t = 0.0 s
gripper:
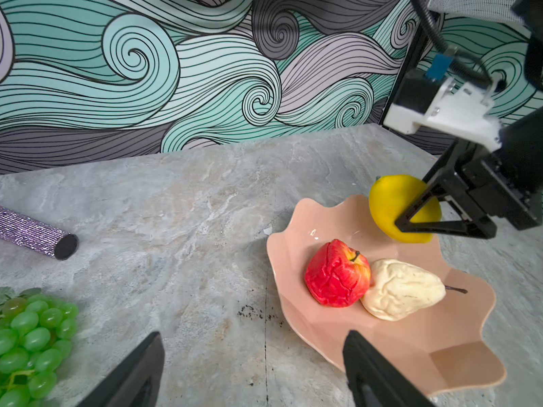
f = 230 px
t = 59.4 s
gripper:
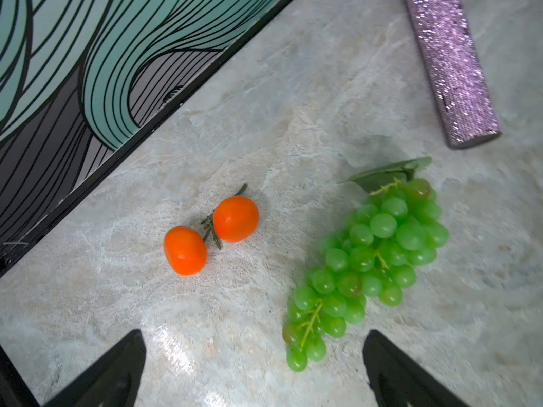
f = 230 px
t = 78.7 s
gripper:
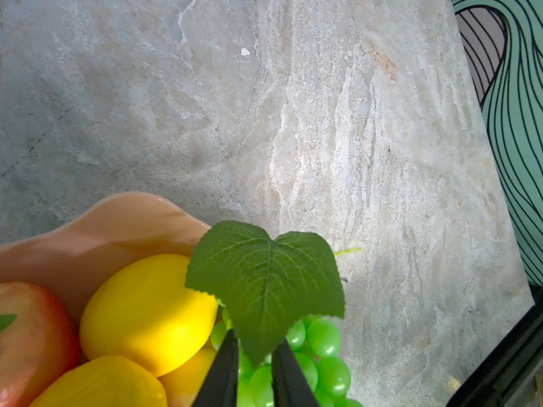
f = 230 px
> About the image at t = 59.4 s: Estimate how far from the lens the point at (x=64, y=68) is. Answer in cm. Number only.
19.6
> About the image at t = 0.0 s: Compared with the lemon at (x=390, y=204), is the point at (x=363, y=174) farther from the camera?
Yes
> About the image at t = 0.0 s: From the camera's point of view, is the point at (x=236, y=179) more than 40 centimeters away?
Yes
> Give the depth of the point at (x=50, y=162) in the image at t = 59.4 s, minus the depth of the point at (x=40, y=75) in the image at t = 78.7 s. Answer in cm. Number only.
8.3
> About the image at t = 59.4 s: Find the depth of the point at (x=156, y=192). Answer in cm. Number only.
23.5
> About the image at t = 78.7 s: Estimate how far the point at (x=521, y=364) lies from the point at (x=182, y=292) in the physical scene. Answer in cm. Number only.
52.9
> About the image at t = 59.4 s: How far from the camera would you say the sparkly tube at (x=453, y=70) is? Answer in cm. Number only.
24.6
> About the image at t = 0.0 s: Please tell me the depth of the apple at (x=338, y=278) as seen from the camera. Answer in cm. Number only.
26.1
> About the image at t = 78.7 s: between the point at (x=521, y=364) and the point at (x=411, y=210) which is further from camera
point at (x=521, y=364)
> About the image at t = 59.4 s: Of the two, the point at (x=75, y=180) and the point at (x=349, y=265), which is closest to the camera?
point at (x=349, y=265)
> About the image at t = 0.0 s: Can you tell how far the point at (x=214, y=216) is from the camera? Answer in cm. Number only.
40.1
